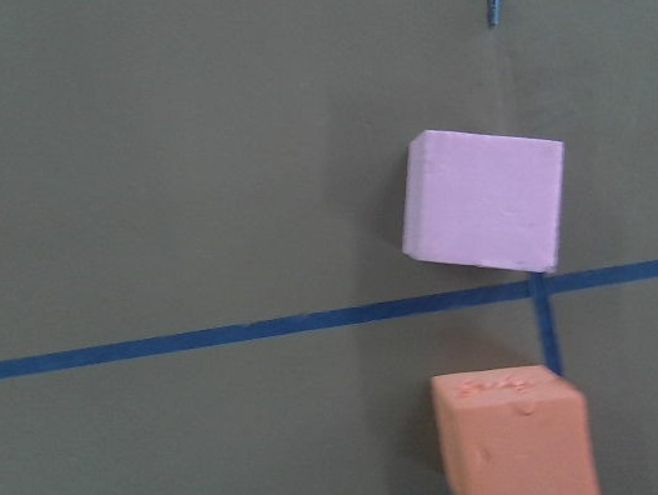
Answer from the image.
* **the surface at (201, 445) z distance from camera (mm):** 330
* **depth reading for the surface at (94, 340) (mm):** 327
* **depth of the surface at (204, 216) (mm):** 322
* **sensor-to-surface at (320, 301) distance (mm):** 323
